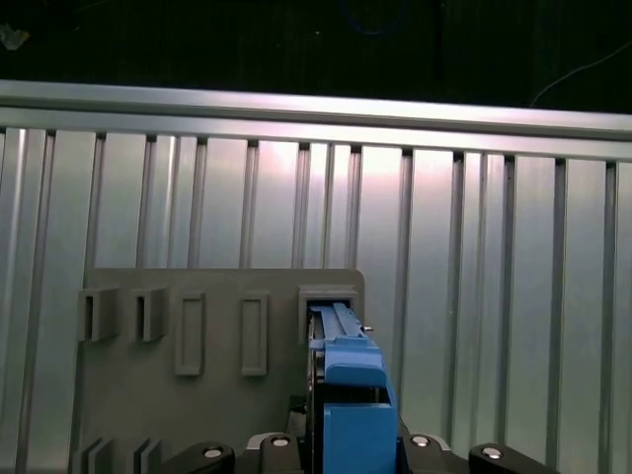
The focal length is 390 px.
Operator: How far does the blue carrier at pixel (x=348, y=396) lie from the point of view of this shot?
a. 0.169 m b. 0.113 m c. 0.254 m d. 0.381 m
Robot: b
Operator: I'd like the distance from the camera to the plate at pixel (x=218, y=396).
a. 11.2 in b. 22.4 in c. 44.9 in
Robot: a
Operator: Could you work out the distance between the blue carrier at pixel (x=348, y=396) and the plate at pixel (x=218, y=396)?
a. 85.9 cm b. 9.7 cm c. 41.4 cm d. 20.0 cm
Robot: d
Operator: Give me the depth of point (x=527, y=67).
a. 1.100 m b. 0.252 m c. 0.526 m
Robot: a
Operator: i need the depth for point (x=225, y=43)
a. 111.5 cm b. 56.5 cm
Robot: a
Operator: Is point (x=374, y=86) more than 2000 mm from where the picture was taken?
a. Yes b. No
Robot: b
